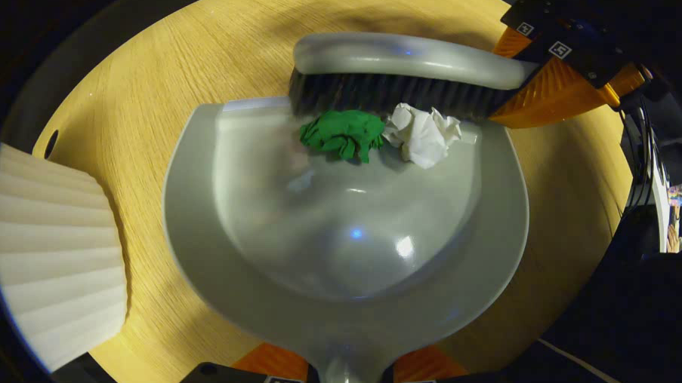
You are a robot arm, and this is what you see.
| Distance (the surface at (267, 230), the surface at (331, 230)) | 0.04 m |
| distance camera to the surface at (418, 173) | 0.15 m |
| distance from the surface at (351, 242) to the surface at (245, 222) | 0.07 m |
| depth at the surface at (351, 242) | 0.15 m |
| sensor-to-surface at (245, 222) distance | 0.14 m |
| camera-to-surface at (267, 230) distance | 0.14 m |
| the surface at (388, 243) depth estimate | 0.15 m |
